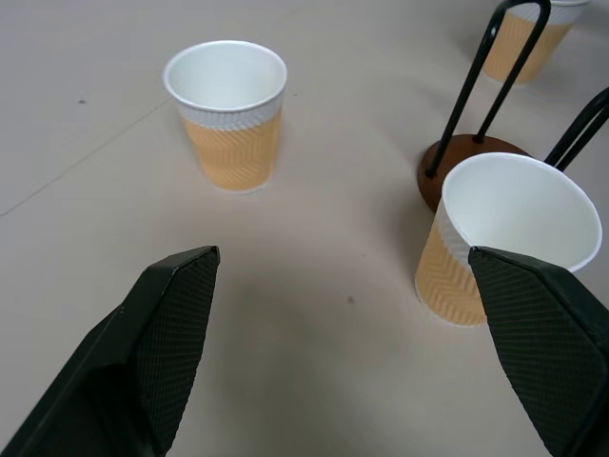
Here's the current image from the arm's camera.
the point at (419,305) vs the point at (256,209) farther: point at (256,209)
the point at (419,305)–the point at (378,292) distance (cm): 2.7
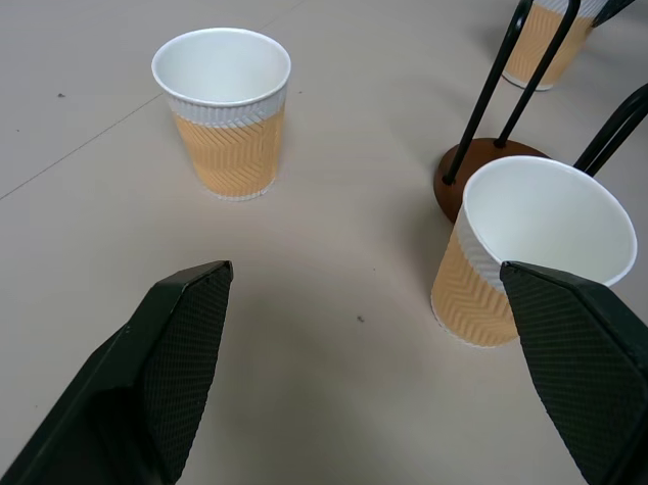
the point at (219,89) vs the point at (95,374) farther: point at (219,89)
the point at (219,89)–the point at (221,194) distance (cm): 6.8
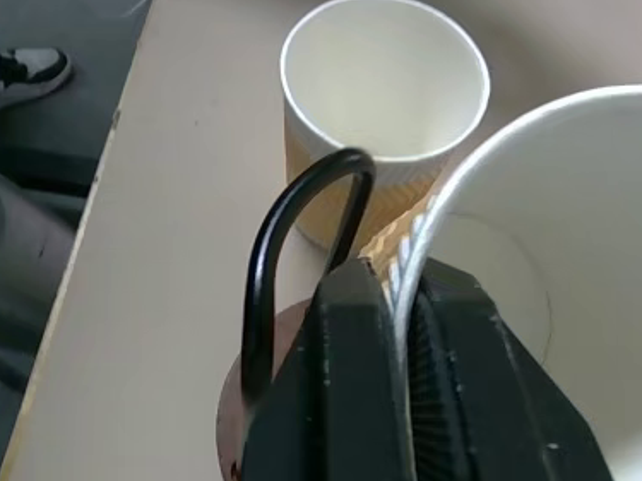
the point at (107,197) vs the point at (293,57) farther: point at (107,197)
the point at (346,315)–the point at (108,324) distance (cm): 21.2
